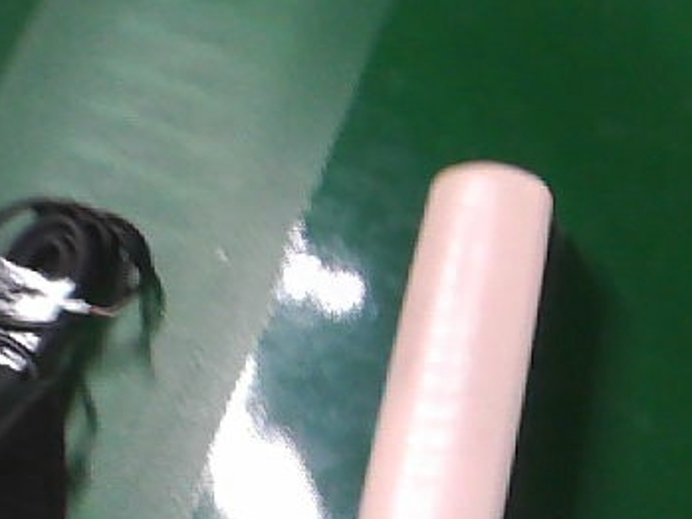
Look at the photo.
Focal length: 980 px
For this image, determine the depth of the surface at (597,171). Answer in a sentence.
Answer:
The surface at (597,171) sits about 348mm away.
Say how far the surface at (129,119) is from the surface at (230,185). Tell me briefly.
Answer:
~54mm
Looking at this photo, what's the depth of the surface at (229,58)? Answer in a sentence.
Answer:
That's 397mm.
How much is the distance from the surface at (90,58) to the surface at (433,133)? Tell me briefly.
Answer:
roughly 149mm
